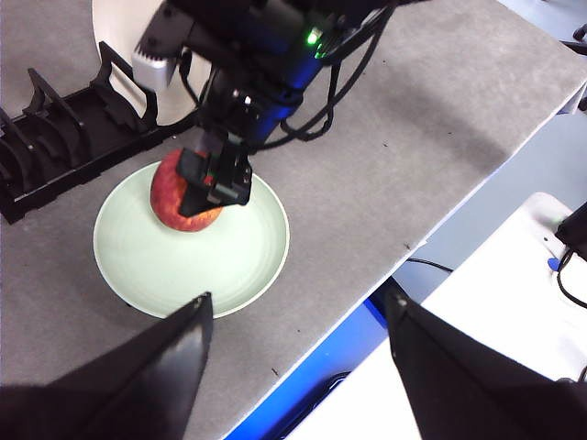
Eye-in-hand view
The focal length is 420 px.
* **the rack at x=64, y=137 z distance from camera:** 47.3 centimetres
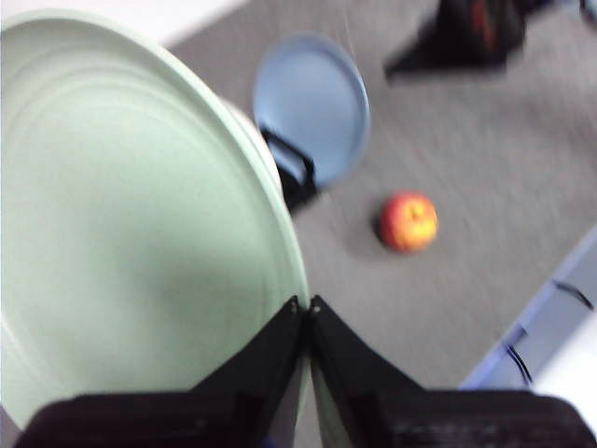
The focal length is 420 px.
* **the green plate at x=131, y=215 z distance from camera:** 15.9 centimetres
